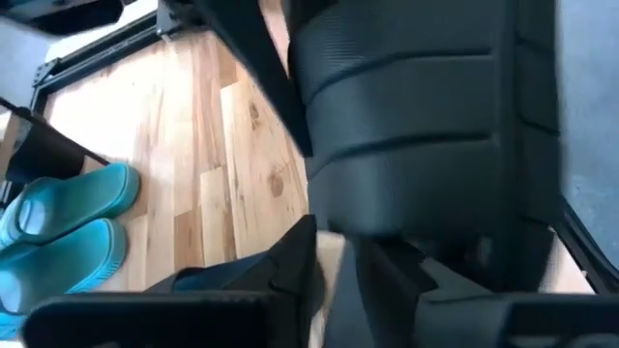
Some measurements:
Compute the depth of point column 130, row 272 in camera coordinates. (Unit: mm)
415mm

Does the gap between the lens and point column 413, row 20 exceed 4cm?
yes

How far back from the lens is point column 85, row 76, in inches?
25.9in

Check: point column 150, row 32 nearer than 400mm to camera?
no

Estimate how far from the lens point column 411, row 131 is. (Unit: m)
0.084m

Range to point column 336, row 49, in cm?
9.3cm

